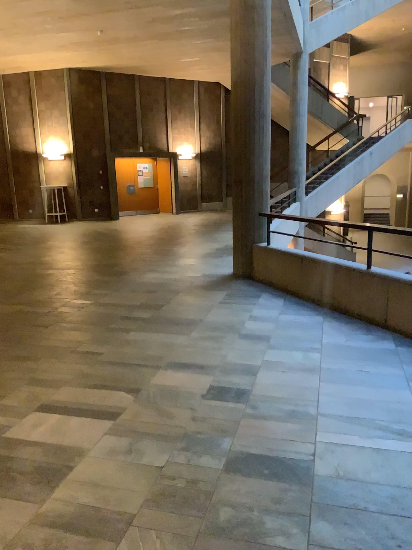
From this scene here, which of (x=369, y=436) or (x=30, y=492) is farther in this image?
(x=369, y=436)

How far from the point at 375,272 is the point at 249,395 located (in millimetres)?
2027

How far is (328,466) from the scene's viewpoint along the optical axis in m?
2.33

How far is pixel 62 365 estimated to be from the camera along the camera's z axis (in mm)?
3688

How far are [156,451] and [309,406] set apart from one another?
3.38 feet

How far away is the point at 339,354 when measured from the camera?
374 centimetres

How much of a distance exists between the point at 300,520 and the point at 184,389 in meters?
1.40

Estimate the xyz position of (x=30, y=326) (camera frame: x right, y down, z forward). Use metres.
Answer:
(-1.77, 0.58, 4.62)

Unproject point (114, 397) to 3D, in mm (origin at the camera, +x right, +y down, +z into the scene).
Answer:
(-627, 881, 3135)

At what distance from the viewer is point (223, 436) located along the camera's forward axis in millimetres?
2637

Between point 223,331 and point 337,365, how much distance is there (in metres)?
1.23

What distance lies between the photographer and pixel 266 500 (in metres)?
2.11

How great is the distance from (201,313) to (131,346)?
1079 mm

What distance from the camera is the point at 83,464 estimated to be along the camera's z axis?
7.92 ft

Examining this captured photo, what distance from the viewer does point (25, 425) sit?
2799 millimetres

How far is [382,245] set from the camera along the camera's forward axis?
180 inches

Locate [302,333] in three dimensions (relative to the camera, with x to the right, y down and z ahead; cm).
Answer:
(91, 60, 426)

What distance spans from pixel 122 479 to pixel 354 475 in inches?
45.4

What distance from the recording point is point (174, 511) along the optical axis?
2057mm
